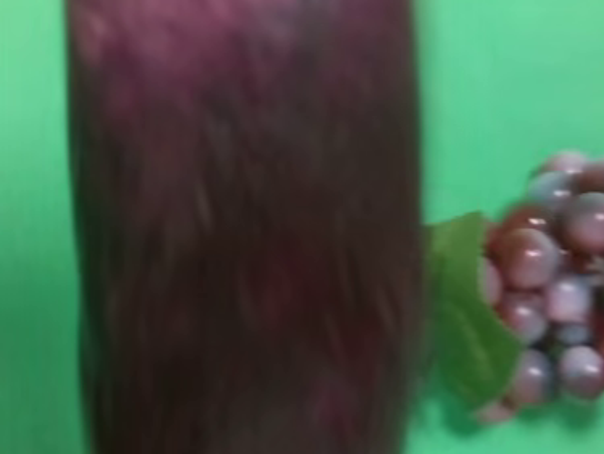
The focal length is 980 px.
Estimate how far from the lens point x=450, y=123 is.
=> 0.353 meters
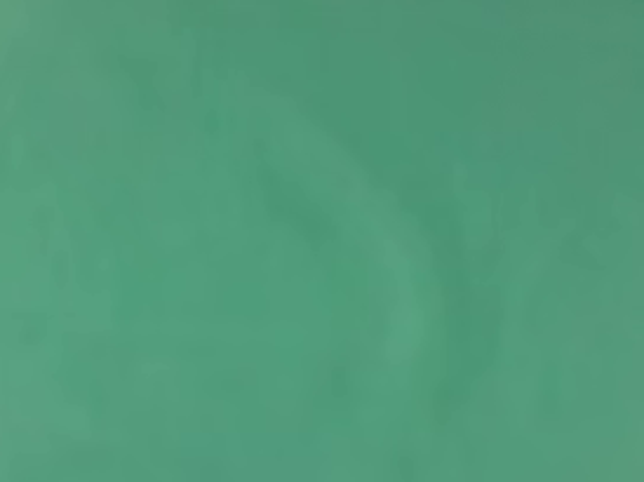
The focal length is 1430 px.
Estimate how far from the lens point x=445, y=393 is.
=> 0.445 meters
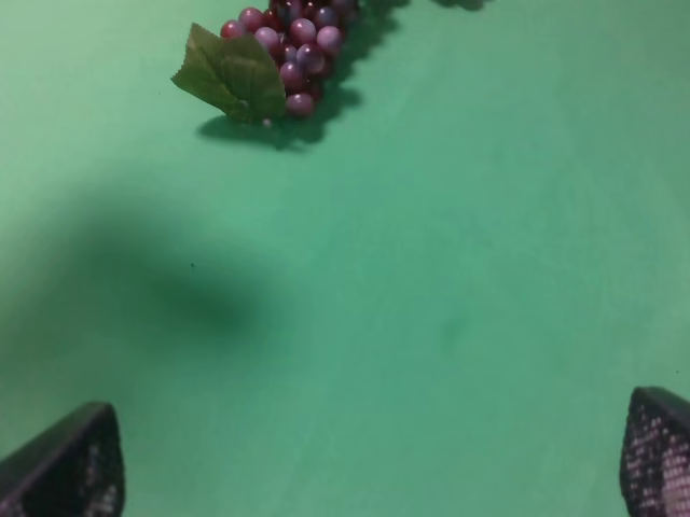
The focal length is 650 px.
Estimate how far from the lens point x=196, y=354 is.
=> 0.379 meters
